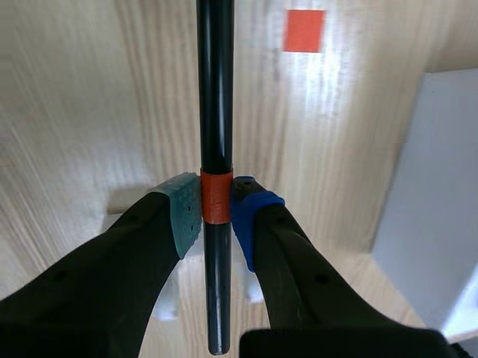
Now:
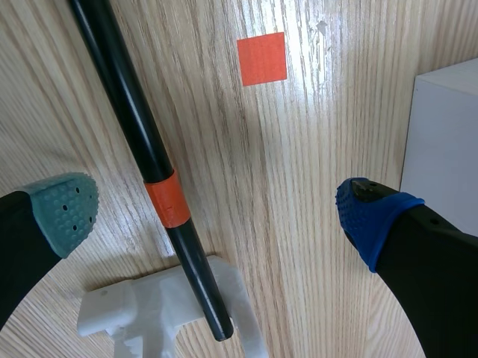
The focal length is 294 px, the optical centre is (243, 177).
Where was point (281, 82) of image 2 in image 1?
[314, 55]
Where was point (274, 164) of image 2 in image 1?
[293, 128]
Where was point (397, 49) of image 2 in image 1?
[413, 46]
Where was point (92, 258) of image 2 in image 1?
[120, 184]
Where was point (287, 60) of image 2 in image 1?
[323, 35]
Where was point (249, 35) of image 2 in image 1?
[297, 7]
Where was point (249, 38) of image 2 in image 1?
[297, 10]
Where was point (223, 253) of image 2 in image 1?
hidden
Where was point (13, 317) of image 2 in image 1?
[38, 227]
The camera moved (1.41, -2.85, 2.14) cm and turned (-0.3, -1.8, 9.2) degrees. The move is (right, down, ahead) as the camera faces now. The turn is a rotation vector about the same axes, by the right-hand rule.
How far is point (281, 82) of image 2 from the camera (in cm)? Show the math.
Match in image 1: (314, 55)
Lens distortion: small
With the camera's turn undone = (314, 55) rotated by (0.3, 1.8, -9.2) degrees = (303, 42)
Disparity in y = 42 − 82 = -40 px
Pixels from centre = 42 − 177 = -135 px
Depth = (focal length × move down − pixels from centre × move ahead) / disparity = (294 × (-2.85) − (-135) × 2.14) / (-40) = (-837.9 − (-288.9)) / (-40) = -549 / (-40) = 13.7 cm
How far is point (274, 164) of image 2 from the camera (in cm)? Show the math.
Match in image 1: (293, 128)
Lens distortion: small
With the camera's turn undone = (293, 128) rotated by (0.3, 1.8, -9.2) degrees = (294, 118)
Disparity in y = 118 − 164 = -46 px
Pixels from centre = 118 − 177 = -59 px
Depth = (focal length × move down − pixels from centre × move ahead) / disparity = (294 × (-2.85) − (-59) × 2.14) / (-46) = (-837.9 − (-126.26)) / (-46) = -711.64 / (-46) = 15.5 cm
